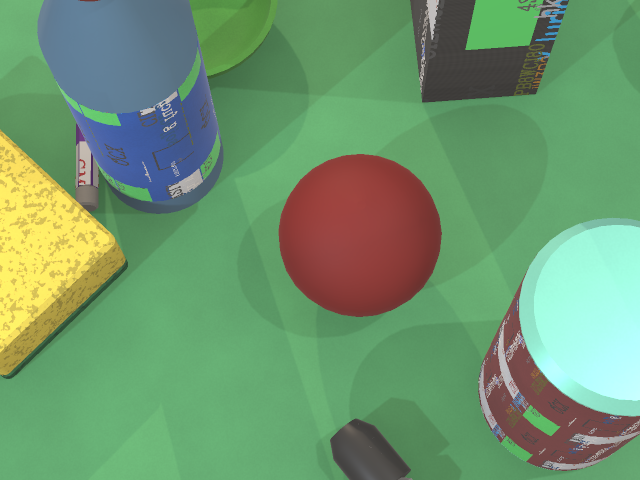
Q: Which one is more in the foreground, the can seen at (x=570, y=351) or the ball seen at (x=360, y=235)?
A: the can
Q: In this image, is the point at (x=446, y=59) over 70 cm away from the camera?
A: no
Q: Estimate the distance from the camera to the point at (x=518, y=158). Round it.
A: 51 cm
